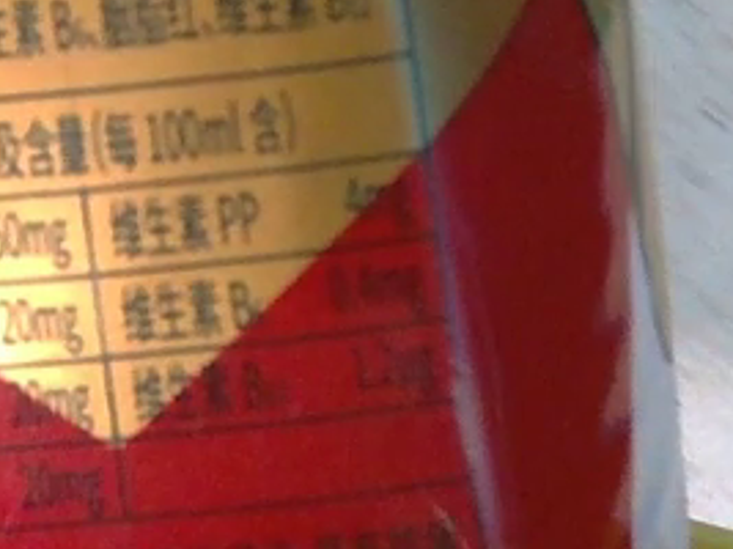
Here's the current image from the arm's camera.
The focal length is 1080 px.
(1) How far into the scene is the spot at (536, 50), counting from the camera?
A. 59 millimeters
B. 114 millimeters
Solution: A. 59 millimeters
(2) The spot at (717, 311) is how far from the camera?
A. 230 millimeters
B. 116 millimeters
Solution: A. 230 millimeters
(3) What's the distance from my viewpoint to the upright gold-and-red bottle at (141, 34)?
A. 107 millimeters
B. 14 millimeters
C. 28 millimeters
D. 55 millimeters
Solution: D. 55 millimeters
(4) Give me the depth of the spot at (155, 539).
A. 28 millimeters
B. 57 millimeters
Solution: B. 57 millimeters
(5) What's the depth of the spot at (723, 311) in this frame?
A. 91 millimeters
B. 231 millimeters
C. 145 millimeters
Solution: B. 231 millimeters
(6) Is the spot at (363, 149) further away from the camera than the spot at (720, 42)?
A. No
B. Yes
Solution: A. No
